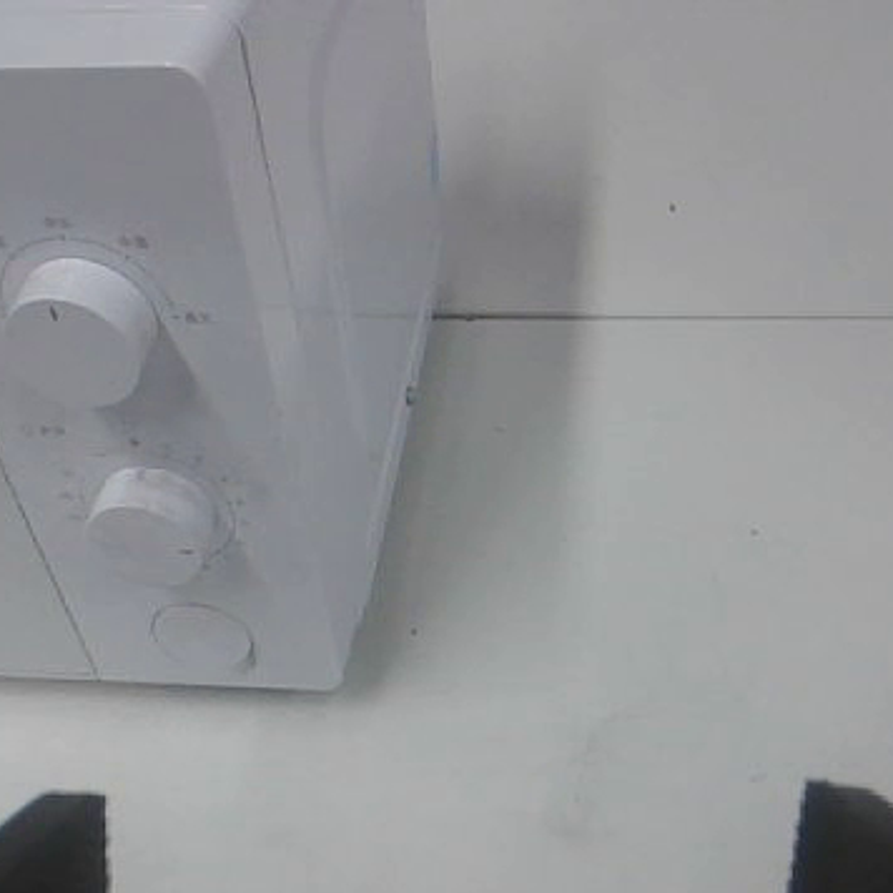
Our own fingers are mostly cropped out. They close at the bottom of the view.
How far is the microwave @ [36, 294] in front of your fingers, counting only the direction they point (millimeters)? 226
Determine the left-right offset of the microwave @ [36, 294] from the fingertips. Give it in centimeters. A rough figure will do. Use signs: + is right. -10
